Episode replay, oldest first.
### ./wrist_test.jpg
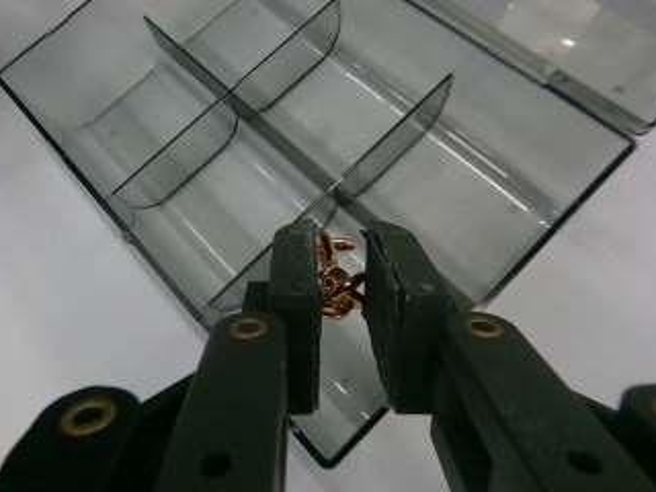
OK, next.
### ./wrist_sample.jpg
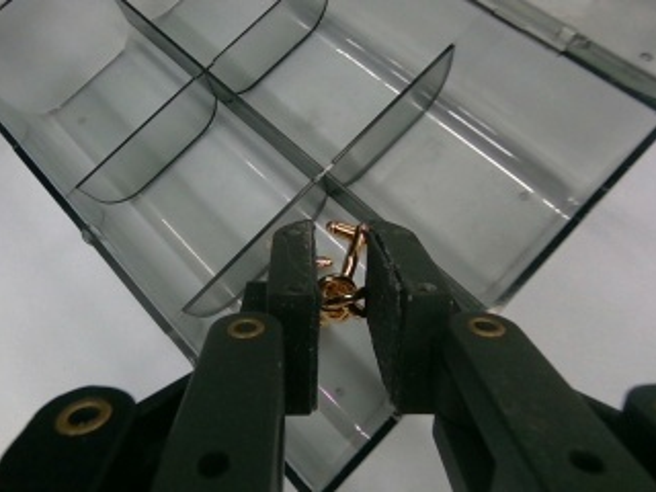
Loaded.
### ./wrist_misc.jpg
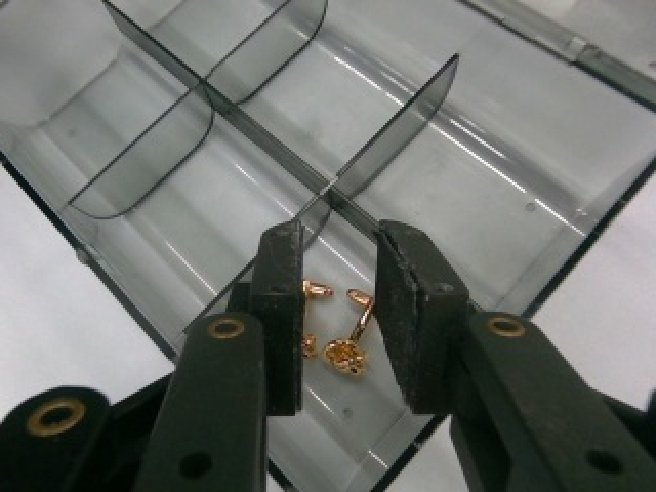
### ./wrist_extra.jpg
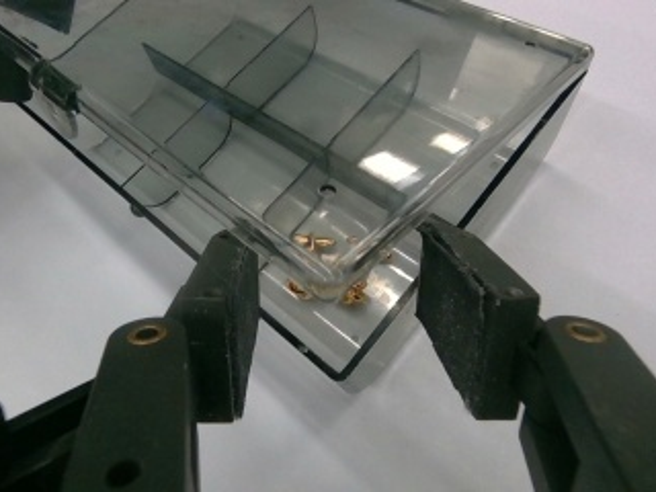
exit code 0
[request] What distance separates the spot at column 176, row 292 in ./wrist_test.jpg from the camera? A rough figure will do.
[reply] 13 centimeters.
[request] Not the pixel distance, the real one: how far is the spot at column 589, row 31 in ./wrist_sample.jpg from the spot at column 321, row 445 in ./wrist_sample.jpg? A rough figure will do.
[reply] 17 centimeters.
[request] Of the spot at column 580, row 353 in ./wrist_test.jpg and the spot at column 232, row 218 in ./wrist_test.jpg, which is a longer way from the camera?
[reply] The spot at column 232, row 218 in ./wrist_test.jpg.
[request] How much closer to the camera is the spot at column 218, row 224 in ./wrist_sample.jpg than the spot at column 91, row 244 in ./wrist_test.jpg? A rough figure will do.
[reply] 3 centimeters.
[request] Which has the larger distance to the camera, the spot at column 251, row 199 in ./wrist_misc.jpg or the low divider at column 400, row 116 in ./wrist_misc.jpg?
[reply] The spot at column 251, row 199 in ./wrist_misc.jpg.
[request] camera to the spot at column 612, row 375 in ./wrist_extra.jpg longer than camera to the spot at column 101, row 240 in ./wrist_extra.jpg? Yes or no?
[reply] No.
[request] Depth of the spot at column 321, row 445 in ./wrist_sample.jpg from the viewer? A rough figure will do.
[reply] 14 centimeters.
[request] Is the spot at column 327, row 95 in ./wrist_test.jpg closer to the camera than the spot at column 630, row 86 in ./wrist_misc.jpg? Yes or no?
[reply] No.
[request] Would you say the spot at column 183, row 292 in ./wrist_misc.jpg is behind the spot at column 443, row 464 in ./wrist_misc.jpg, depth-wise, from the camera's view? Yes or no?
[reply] Yes.
